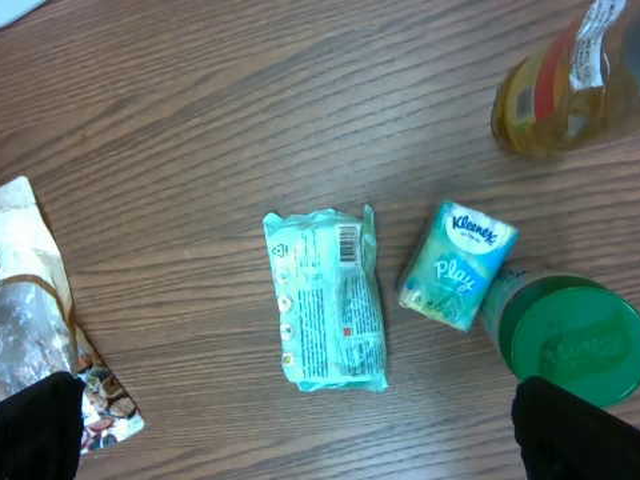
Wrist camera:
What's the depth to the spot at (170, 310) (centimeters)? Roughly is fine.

around 34 cm

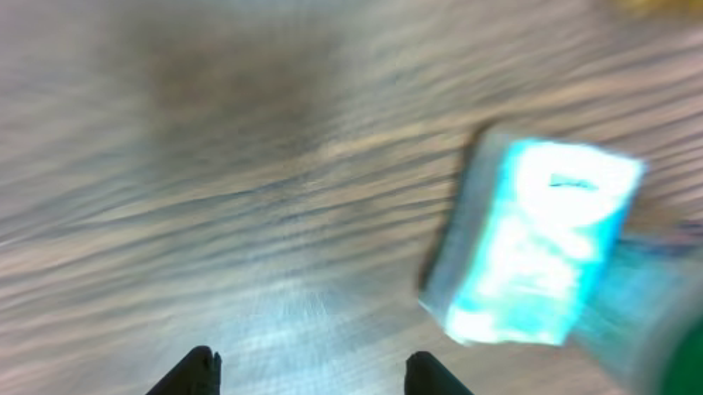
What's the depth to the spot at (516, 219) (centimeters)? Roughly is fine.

around 15 cm

